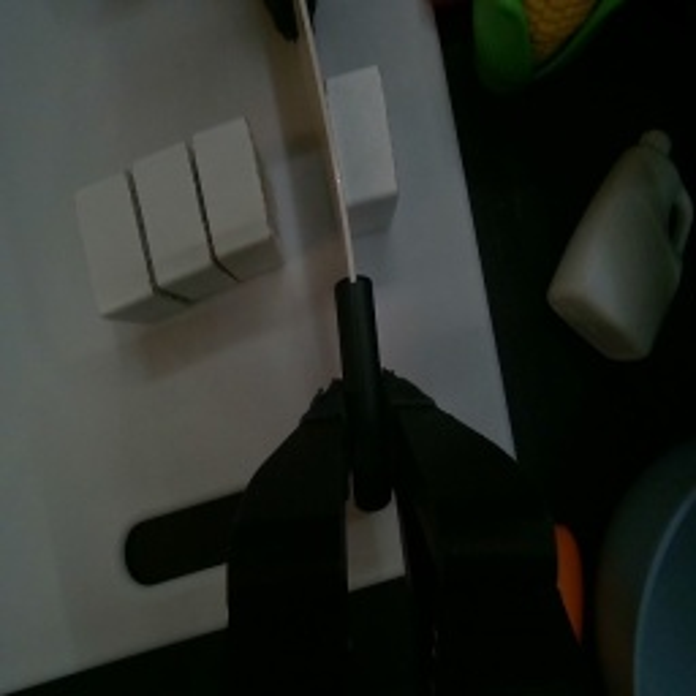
Is it the white bottle or the black knife handle that's closer to the camera?
Answer: The black knife handle.
